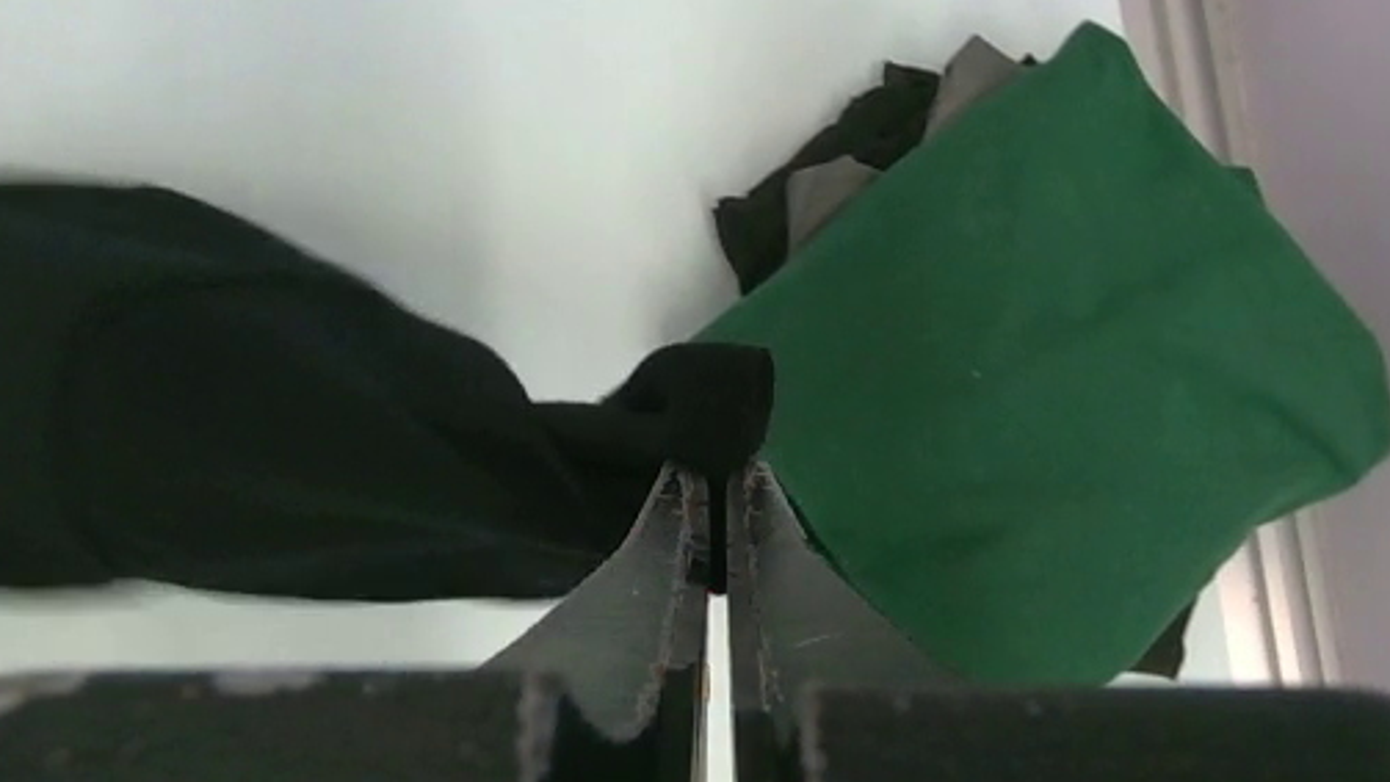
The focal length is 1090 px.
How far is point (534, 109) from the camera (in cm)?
47.5
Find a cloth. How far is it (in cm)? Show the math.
Position in the image: (1068, 366)
Opposite edges: (882, 180), (1207, 575)
Span in the image = √((1207 - 882)² + (575 - 180)²) = 512 px
True span ≈ 19.0 cm
Depth = focal length · true span / span in the image = 1090 · 19.0 / 512 = 40.4 cm
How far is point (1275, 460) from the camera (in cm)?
40.7
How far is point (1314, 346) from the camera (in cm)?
40.7
